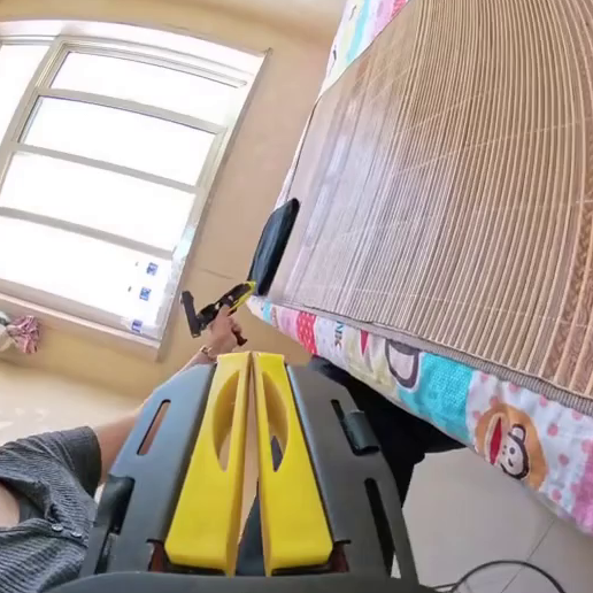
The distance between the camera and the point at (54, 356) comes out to 1.5 m.
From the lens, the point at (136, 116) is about 1.7 m away.
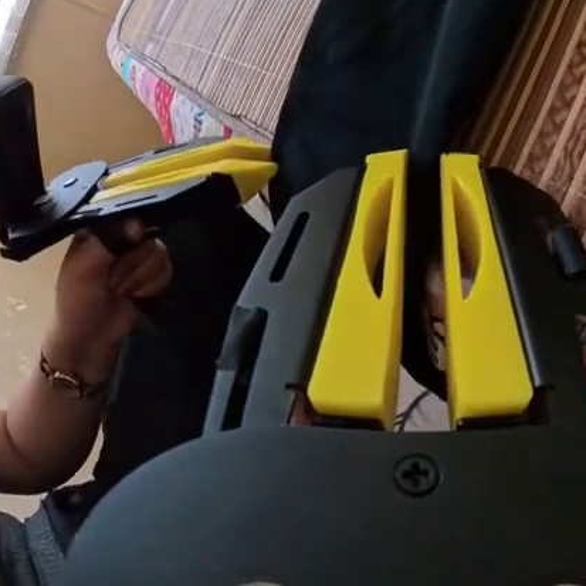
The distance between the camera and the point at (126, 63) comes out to 0.7 m.
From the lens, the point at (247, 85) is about 0.3 m away.
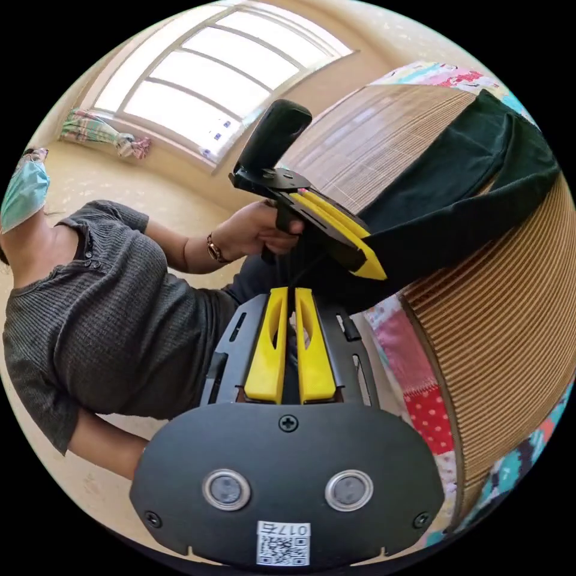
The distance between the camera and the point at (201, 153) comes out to 1.1 m.
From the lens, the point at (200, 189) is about 1.3 m away.
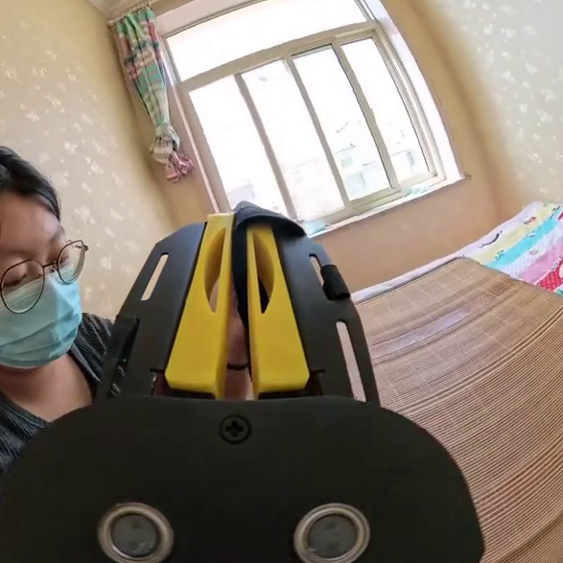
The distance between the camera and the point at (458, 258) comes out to 1.3 m.
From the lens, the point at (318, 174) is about 1.8 m away.
